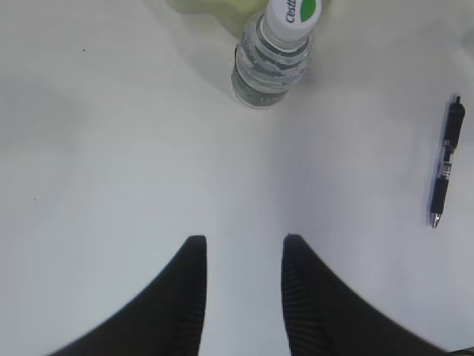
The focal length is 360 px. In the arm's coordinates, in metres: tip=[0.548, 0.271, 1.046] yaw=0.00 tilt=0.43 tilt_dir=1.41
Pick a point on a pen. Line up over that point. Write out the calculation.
Pen: pixel (456, 113)
Spot straight below the gripper: (222, 212)
Offset right in the image ≈ 0.257 m
Offset up in the image ≈ 0.110 m
Image right, in the arm's axes = (cos(yaw), sin(yaw)) = (cos(0.00), sin(0.00)) = (1.000, 0.000)
Image up, in the arm's axes = (-sin(yaw), cos(yaw)) = (0.000, 1.000)
Move = offset right · image right + offset up · image up = 0.257 · (1.000, 0.000) + 0.110 · (0.000, 1.000) = (0.257, 0.110) m
Goal = tip + move = (0.548, 0.271) + (0.257, 0.110) = (0.805, 0.381) m
Distance to move = √(0.257² + 0.110²) = 0.280 m
Lined up to begin with (within 0.02 m)? 0.280 ≥ 0.02, so no
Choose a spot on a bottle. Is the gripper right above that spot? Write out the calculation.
Bottle: pixel (274, 48)
Spot straight below the gripper: (222, 212)
Offset right in the image ≈ 0.031 m
Offset up in the image ≈ 0.124 m
Image right, in the arm's axes = (cos(yaw), sin(yaw)) = (cos(0.00), sin(0.00)) = (1.000, 0.000)
Image up, in the arm's axes = (-sin(yaw), cos(yaw)) = (0.000, 1.000)
Move = offset right · image right + offset up · image up = 0.031 · (1.000, 0.000) + 0.124 · (0.000, 1.000) = (0.031, 0.124) m
Goal = tip + move = (0.548, 0.271) + (0.031, 0.124) = (0.579, 0.395) m
Distance to move = √(0.031² + 0.124²) = 0.128 m
Lined up (within 0.02 m)? 0.128 ≥ 0.02, so no
